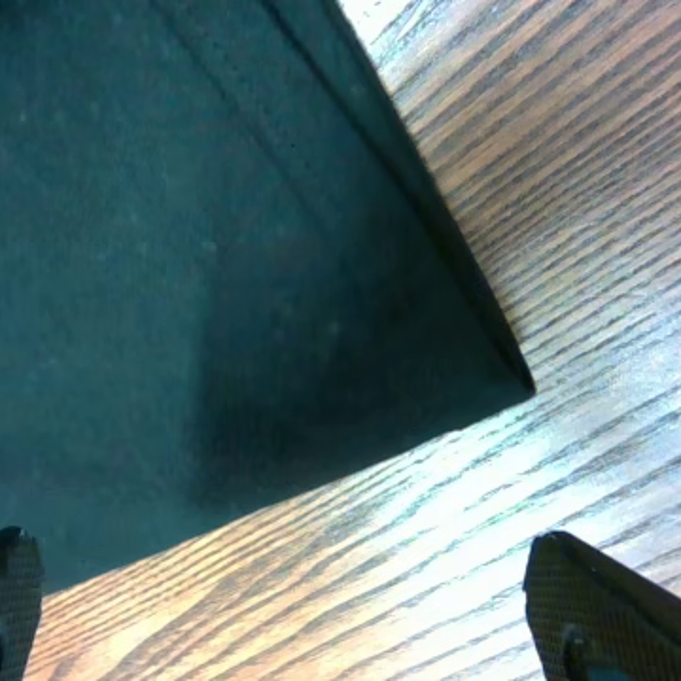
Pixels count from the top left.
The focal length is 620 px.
The gripper should point straight at the grey garment at (112, 305). How far must it move in each in-plane direction?
A) left: 4 centimeters, up: 1 centimeter
B) right: 4 centimeters, up: 1 centimeter

A

What's the distance from my viewpoint to the grey garment at (112, 305)?
A) 16 centimeters
B) 27 centimeters

A

